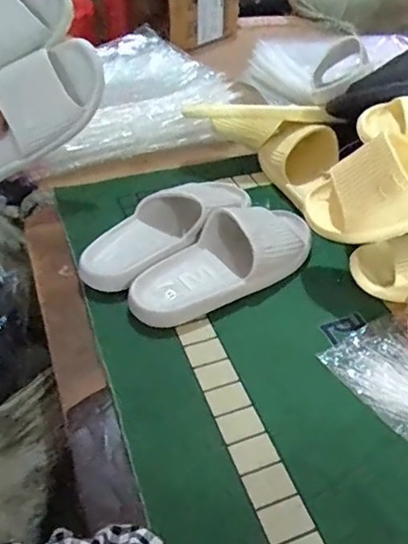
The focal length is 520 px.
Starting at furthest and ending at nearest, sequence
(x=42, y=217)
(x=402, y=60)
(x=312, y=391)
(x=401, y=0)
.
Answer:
1. (x=401, y=0)
2. (x=42, y=217)
3. (x=402, y=60)
4. (x=312, y=391)

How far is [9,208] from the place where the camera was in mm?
859

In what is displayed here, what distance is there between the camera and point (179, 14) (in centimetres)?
126.1

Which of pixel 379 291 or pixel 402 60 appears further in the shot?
pixel 402 60

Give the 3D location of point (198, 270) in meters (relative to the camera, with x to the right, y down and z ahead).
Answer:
(-0.006, -0.001, 0.610)

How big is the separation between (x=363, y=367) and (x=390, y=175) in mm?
199

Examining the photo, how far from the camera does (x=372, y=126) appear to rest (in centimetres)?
65.1

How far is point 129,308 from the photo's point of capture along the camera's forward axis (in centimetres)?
58.3

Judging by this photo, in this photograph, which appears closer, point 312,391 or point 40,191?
point 312,391

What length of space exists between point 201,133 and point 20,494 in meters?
0.618

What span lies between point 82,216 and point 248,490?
462 mm

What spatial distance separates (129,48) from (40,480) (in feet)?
2.823

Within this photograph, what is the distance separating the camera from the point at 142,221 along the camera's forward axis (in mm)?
691

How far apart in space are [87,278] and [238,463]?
0.909 feet

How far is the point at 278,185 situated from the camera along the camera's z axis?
0.784m

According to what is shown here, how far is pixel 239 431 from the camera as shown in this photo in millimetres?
479

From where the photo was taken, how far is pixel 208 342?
22.09 inches

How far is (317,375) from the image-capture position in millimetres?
530

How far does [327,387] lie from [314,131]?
0.399 m

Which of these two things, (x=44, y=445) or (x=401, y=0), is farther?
(x=401, y=0)

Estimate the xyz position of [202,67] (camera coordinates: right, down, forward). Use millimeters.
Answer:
(-2, -415, 1051)

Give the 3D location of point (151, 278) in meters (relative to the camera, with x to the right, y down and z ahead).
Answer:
(-0.060, 0.008, 0.602)

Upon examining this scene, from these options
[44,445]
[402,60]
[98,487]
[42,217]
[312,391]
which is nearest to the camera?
[98,487]
